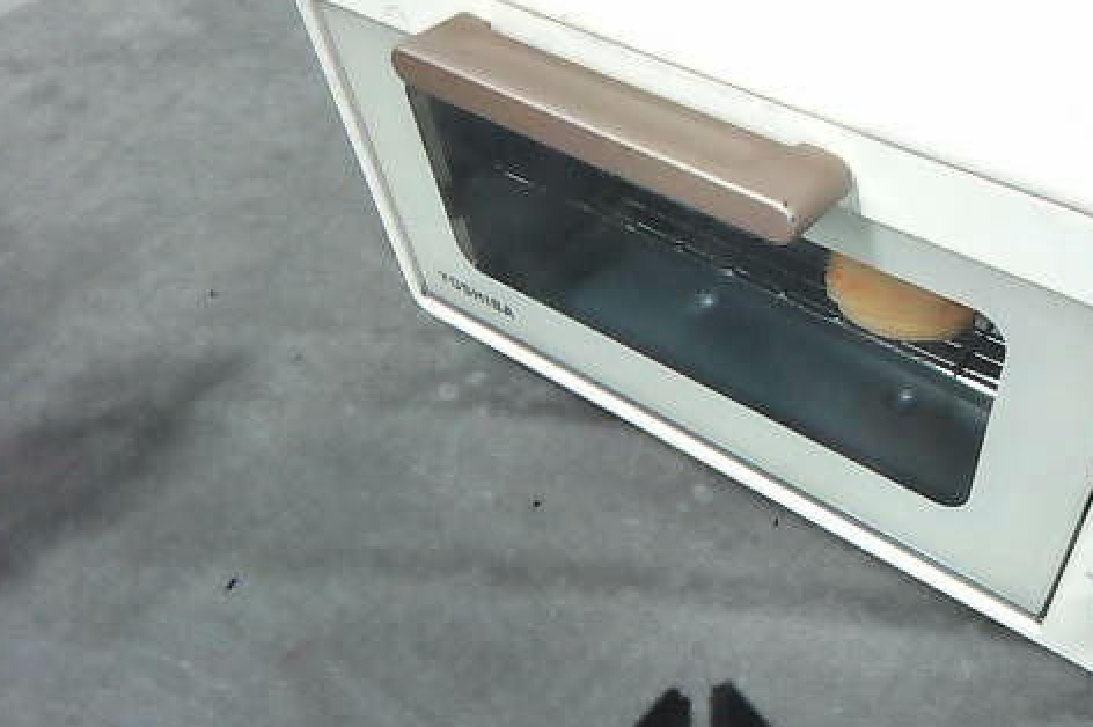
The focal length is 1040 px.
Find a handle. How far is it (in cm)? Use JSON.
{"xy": [765, 186], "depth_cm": 24.5}
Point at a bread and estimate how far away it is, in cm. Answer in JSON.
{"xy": [878, 302], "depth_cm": 32.8}
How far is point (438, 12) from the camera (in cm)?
30.8
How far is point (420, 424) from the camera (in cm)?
45.8
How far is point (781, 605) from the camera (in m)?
0.396
